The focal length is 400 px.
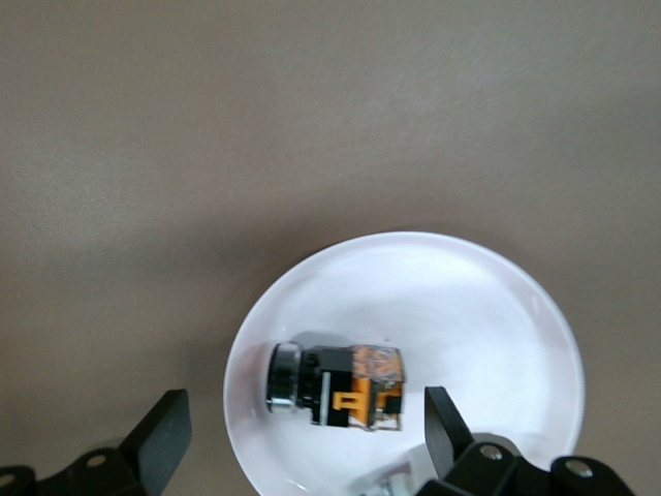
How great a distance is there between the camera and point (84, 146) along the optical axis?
8.26 inches

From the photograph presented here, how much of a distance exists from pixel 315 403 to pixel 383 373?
37mm

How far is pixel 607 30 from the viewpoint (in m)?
0.190

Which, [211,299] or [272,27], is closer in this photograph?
[272,27]

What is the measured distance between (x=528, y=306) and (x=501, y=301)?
0.014 metres

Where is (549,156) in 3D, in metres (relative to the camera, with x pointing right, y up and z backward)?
(0.110, 0.047, -0.201)

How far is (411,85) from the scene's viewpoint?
0.651ft

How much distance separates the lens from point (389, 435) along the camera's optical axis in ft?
0.745

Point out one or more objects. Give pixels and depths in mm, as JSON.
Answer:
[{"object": "orange switch", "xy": [336, 388], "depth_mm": 193}]

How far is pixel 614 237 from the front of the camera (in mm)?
207

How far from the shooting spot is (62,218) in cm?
21.7

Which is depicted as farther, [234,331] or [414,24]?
[234,331]

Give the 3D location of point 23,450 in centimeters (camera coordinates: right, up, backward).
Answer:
(-18.9, -12.2, -24.2)

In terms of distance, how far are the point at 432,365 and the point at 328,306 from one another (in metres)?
0.066

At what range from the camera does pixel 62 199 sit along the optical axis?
21.5cm

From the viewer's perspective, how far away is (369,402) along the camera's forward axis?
0.191 metres
